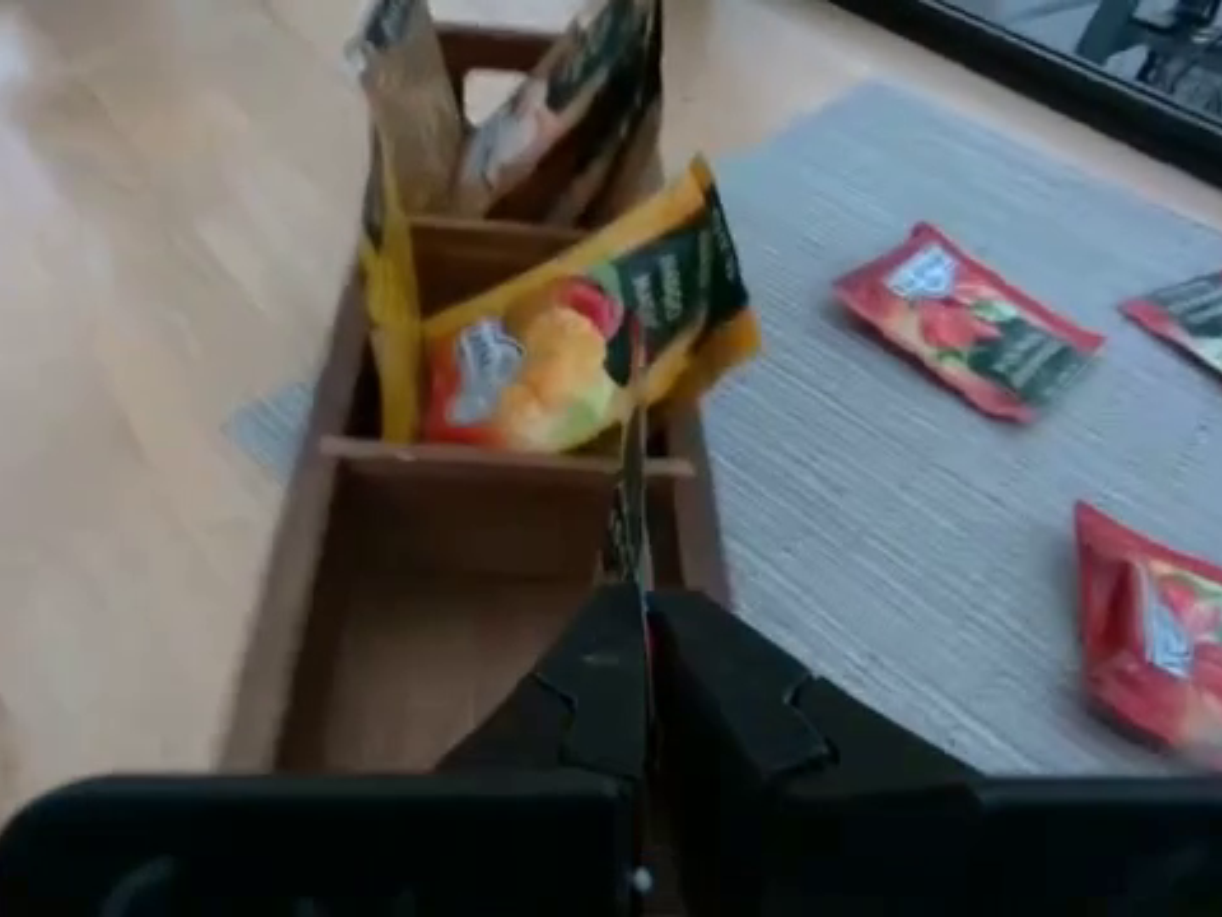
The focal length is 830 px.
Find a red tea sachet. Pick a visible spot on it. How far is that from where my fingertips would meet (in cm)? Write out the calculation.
Where the fingertips would meet: at (641, 605), depth ≈ 10.9 cm
Red tea sachet: at (1006, 352), depth ≈ 26.7 cm
Forward = object depth - fingertip depth = 26.7 - 10.9 = 15.8 cm
Right of the fingertips ≈ 13.5 cm
Down from the fingertips ≈ -5.5 cm
Total distance = √(forward² + right² + down²) = √(15.8² + 13.5² + (-5.5)²) = 21.5 cm
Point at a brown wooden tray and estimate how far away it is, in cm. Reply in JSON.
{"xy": [431, 574], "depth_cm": 19.3}
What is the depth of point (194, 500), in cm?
20.2
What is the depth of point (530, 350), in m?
0.168
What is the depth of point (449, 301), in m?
0.194
